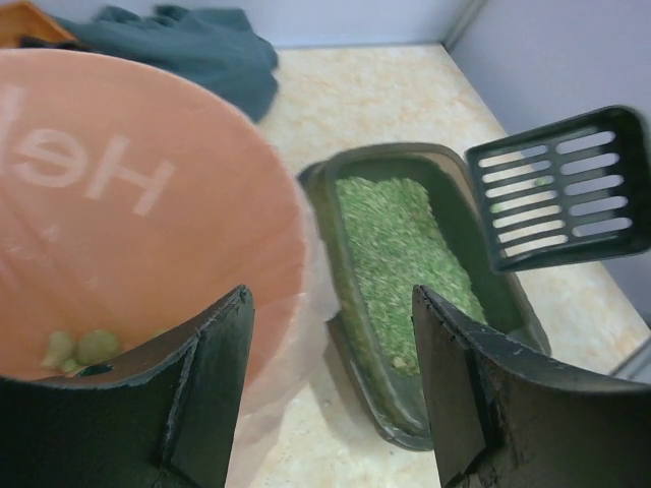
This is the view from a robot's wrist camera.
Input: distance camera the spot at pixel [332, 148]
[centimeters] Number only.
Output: 61.5
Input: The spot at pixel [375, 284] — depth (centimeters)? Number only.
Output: 48.1
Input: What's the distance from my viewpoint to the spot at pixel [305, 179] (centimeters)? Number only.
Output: 47.1
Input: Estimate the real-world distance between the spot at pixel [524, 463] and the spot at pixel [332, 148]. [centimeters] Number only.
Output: 58.0
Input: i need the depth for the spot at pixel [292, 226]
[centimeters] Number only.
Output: 23.8
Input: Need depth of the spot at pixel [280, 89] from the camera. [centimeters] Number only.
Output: 63.3
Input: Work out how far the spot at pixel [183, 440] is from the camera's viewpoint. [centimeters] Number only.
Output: 8.1
